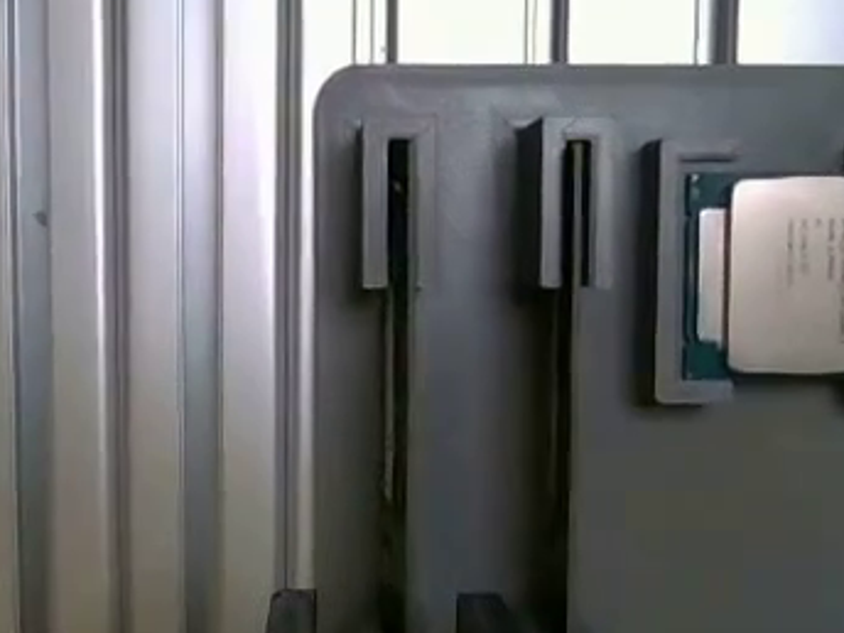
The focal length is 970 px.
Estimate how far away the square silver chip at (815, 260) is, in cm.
20.7
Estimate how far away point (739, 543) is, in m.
0.224
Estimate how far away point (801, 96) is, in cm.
21.8
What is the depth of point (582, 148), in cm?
19.9
